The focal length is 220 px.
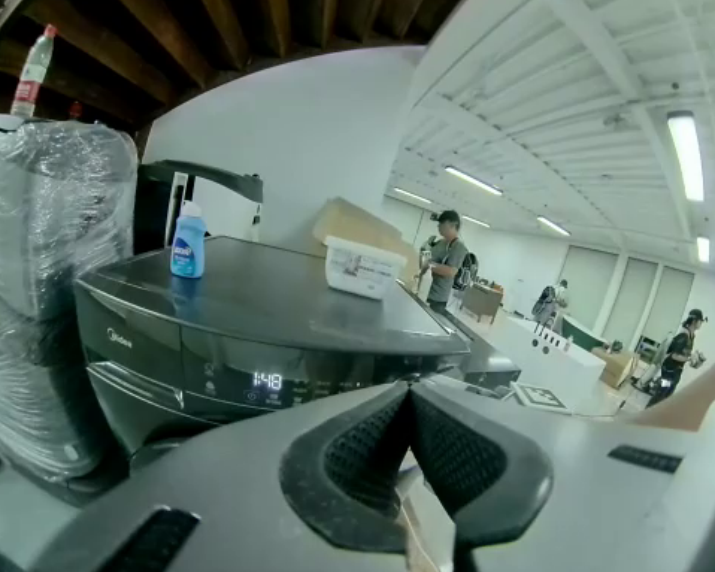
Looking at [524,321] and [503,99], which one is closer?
[503,99]

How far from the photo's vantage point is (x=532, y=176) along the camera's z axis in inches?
101.39

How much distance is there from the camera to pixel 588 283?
138.00 inches

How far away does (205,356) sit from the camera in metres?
0.23

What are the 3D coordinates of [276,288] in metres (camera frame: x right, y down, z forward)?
(-0.139, 0.006, 0.390)

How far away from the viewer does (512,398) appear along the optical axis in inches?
8.20

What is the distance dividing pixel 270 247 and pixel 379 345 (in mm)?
561

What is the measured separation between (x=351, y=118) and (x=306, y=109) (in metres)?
0.31

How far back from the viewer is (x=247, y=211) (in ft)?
3.62

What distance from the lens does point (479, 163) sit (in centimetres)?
297.9

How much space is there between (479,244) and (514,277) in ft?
4.18

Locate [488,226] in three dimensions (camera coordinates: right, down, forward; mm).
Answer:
(3377, -1570, 5090)

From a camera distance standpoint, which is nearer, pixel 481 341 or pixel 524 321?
pixel 481 341

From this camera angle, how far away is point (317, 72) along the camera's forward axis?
3.859 ft

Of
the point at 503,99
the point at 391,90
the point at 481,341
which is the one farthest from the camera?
the point at 503,99

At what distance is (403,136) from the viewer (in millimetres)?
3129

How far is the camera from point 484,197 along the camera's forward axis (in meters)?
4.10

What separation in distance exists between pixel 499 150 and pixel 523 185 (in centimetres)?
142.1

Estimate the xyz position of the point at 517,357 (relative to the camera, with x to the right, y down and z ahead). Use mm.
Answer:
(2208, 1057, 2610)

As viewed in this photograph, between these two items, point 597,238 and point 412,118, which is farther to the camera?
point 597,238

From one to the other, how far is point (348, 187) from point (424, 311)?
4.496 feet

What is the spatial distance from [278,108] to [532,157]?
298.9 cm

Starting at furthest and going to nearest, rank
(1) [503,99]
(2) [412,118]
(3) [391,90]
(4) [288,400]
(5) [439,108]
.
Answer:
(2) [412,118]
(5) [439,108]
(1) [503,99]
(3) [391,90]
(4) [288,400]
